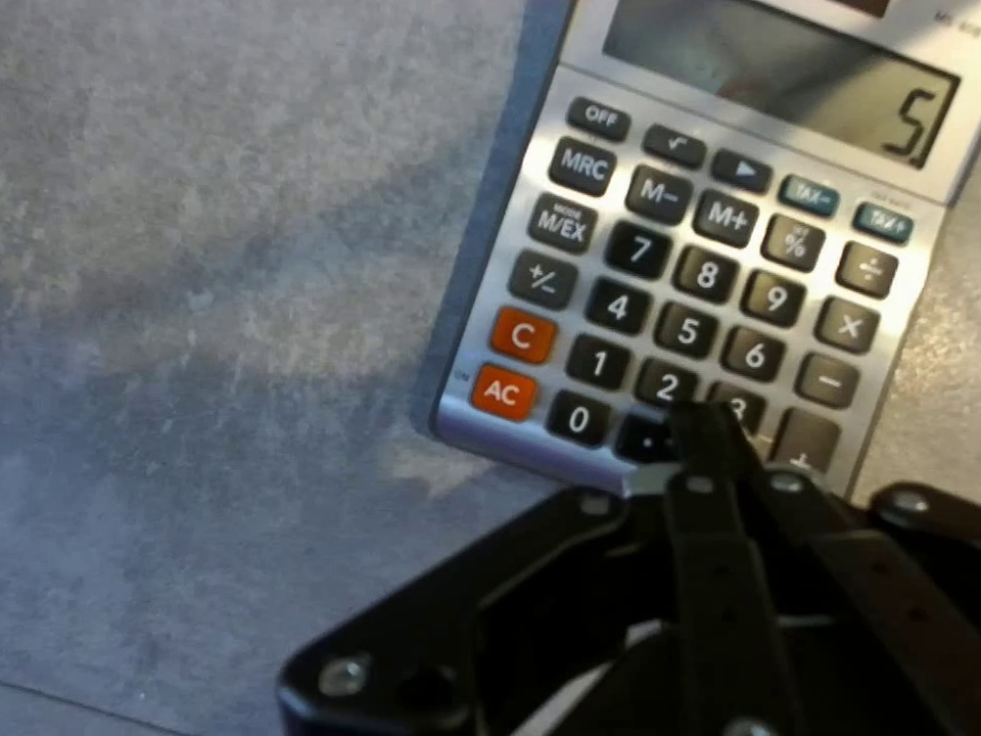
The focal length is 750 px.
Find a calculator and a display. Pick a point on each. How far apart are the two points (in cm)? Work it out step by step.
Calculator: pixel (759, 129), depth ≈ 18.0 cm
Display: pixel (733, 47), depth ≈ 17.8 cm
Offset in the image plane ≈ 2.0 cm
Depth offset = 18.0 − 17.8 = 0.2 cm
Total distance = √(offset in the image plane² + depth offset²) = √(2.0² + 0.2²) = 2.0 cm
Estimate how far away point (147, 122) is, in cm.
18.8
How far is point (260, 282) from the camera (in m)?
0.188
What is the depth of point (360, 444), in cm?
18.9
